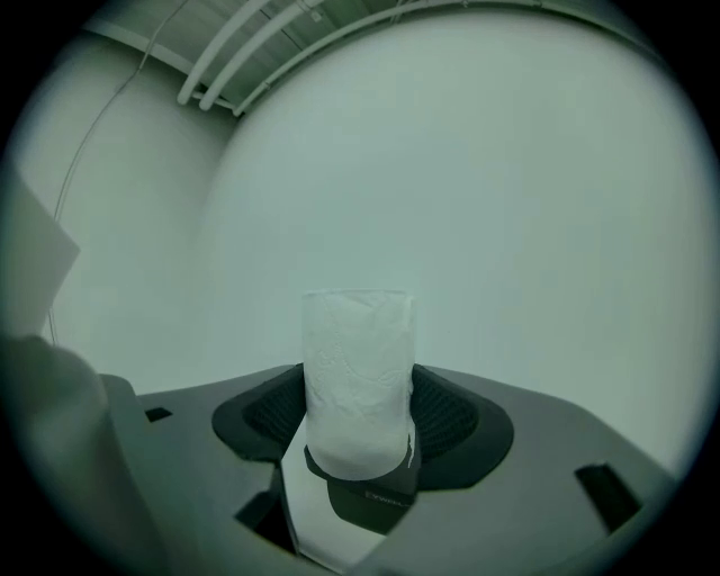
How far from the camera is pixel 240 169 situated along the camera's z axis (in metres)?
0.514

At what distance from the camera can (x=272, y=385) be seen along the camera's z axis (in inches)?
2.40

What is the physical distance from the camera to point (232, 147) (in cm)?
69.9

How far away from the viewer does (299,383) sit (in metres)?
0.084

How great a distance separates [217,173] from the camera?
70.0cm

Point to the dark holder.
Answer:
(377, 497)

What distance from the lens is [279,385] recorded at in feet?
0.210

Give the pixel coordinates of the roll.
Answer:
[358,370]

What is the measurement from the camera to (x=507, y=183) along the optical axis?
0.533ft
